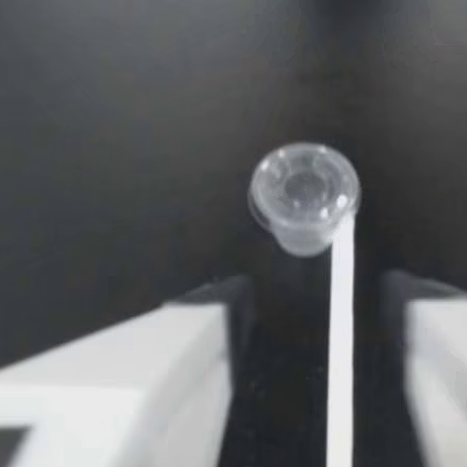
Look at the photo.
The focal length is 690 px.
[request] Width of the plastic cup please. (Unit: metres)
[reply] 0.043 m
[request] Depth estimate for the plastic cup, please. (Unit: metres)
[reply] 0.278 m
